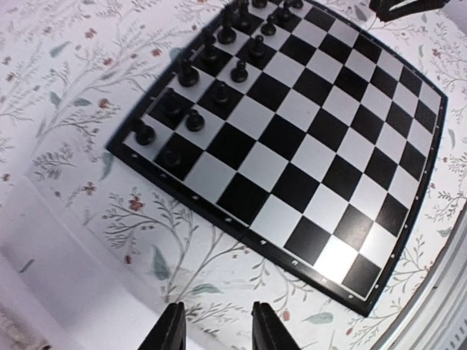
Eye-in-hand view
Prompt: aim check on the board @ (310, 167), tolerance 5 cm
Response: No

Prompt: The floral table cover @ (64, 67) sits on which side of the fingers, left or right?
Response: Left

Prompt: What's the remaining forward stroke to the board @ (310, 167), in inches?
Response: 5 in

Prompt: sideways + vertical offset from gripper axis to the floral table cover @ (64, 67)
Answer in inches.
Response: 7 in to the left, 4 in up

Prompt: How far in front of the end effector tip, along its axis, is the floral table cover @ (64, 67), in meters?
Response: 0.22 m

